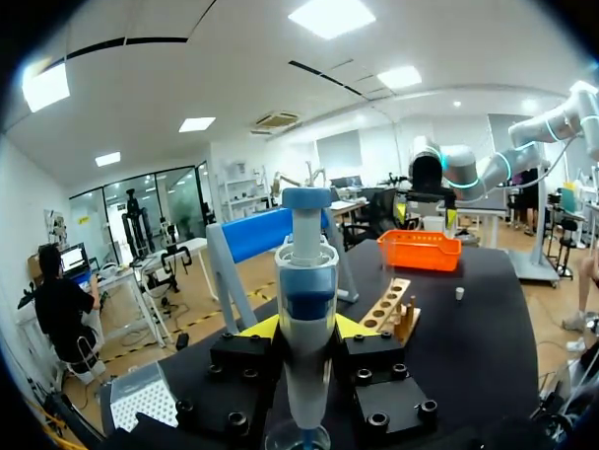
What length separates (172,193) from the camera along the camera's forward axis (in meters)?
5.137

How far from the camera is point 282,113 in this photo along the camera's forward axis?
3.812 meters

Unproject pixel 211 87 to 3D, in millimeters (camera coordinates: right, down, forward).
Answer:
(-1185, -1863, 2184)

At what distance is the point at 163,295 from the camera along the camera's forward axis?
7.907 feet

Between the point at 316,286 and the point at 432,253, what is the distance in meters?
0.612

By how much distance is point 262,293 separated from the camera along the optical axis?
2.225 metres

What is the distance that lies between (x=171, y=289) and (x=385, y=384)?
3.344 m

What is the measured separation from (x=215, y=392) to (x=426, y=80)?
3.934m

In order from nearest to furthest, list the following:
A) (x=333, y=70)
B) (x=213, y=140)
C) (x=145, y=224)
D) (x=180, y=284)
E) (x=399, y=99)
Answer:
(x=333, y=70)
(x=145, y=224)
(x=180, y=284)
(x=399, y=99)
(x=213, y=140)

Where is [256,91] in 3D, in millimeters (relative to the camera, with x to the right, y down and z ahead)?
(-654, -2030, 2657)

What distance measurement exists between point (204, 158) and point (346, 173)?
4137 mm

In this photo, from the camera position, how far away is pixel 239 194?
5010 millimetres

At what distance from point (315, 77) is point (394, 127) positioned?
3183 mm

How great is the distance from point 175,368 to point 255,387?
0.422 metres

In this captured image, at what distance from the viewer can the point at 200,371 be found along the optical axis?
1.025 feet

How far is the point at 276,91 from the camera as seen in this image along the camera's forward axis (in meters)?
2.778

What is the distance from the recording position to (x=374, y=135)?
514.9 centimetres

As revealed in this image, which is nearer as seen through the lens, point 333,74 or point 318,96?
point 333,74

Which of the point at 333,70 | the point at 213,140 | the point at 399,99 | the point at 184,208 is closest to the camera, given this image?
the point at 333,70

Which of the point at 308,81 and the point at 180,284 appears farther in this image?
the point at 180,284

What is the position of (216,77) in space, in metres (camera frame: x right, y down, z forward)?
(-1.037, -1.847, 1.974)

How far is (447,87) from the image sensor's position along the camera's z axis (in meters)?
2.348
